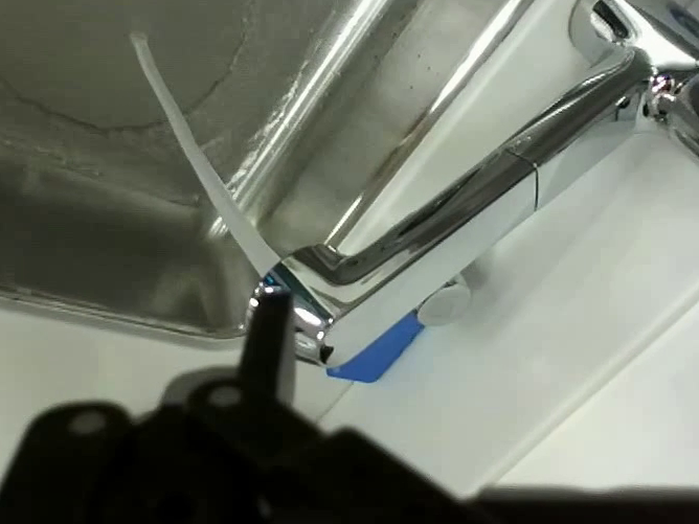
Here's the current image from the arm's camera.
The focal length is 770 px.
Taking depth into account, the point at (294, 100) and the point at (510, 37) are 7 inches apart.
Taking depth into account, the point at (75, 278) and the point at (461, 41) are 13 inches apart.
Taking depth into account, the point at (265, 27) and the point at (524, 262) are 10 inches apart.
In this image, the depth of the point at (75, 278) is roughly 22 inches.
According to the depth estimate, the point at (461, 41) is 20 inches from the camera.
